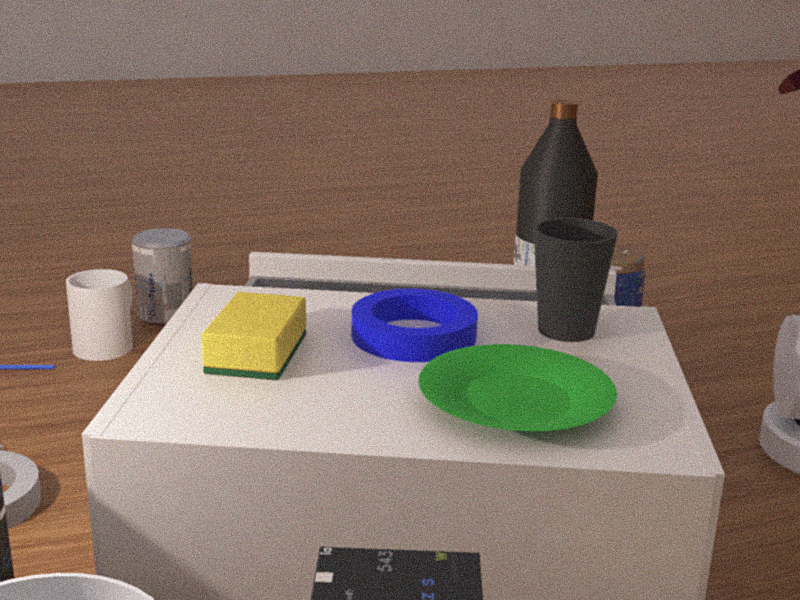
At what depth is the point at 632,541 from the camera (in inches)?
28.01

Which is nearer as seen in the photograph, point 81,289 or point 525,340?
point 525,340

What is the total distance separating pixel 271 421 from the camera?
0.746m

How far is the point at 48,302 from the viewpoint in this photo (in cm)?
137.8

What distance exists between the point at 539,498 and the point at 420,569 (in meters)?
0.228

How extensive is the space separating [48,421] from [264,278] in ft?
0.897

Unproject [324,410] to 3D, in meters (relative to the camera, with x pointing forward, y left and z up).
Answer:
(0.764, 0.056, -0.083)

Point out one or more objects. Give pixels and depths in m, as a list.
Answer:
- can (161, 273): 1.284 m
- cup (571, 275): 0.866 m

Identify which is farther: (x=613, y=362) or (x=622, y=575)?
(x=613, y=362)

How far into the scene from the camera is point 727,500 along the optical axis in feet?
3.139

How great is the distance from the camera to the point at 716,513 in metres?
0.702

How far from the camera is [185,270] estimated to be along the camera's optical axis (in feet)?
4.273

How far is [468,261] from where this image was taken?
158.0cm

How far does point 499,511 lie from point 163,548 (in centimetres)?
24.6

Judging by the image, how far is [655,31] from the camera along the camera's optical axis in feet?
11.870

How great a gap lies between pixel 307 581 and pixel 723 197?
1.463 metres

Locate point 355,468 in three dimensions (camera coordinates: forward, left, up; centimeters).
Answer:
(70.9, 3.1, -11.7)

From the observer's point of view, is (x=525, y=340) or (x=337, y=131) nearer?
(x=525, y=340)
